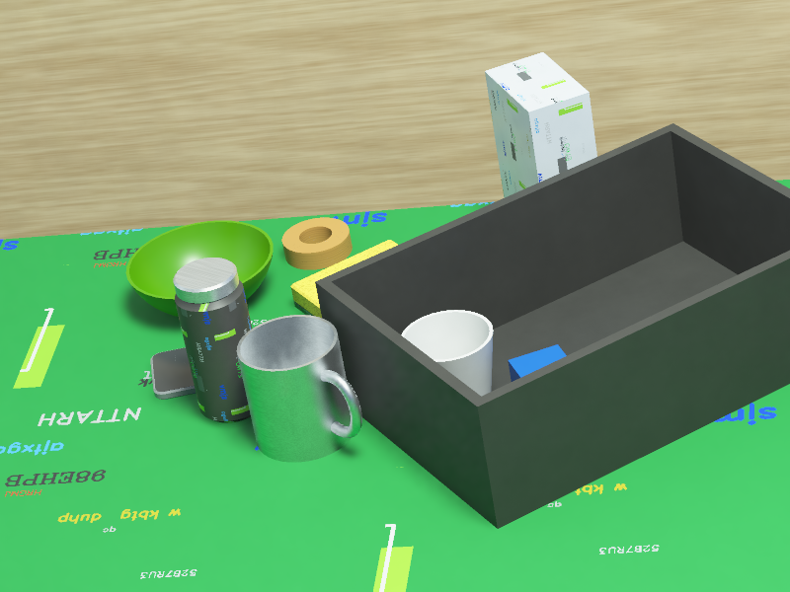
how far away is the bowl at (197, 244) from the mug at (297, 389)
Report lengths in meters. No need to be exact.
Approx. 0.4 meters
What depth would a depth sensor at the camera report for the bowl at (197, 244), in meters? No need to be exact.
Approx. 2.6 meters
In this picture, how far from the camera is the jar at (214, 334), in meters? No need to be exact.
Approx. 2.3 meters
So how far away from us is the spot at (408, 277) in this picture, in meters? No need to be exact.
Approx. 2.4 meters
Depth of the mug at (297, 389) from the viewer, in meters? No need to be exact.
Approx. 2.3 meters
